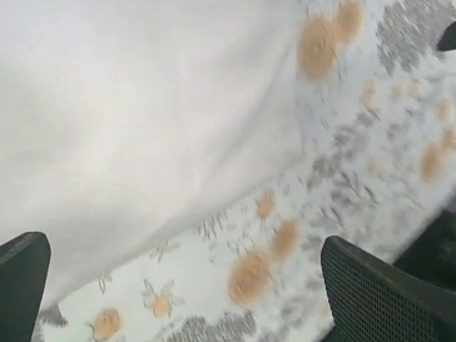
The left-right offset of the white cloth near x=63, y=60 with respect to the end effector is 59 mm to the left.
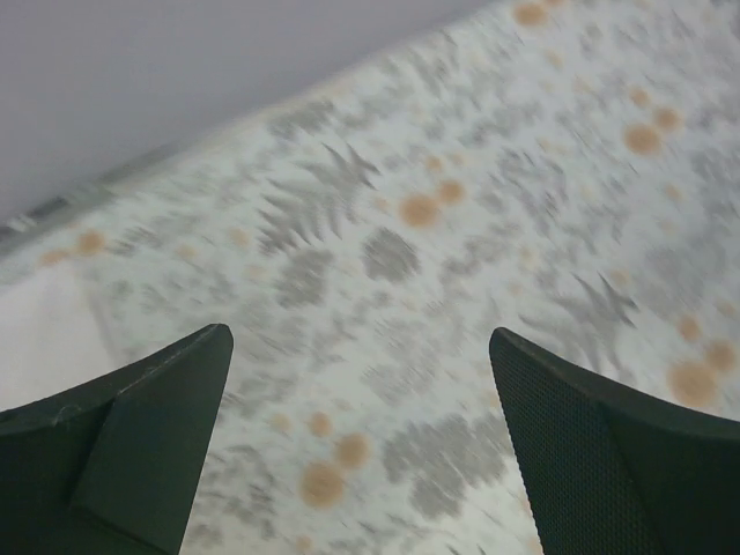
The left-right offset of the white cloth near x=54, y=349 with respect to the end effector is 313 mm to the left.
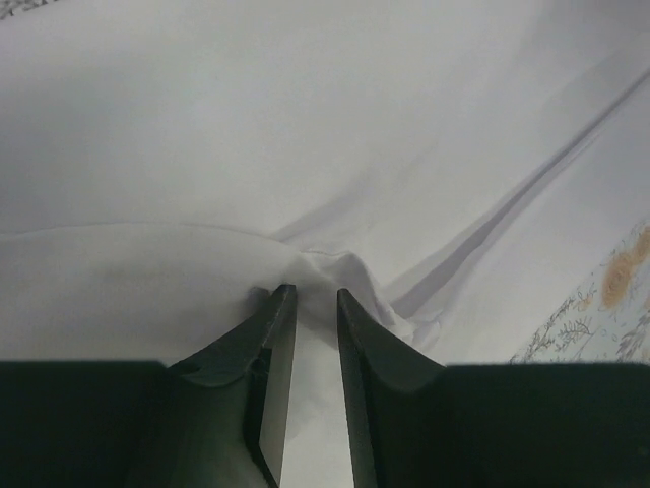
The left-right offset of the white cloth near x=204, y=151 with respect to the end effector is 35 mm to the left.
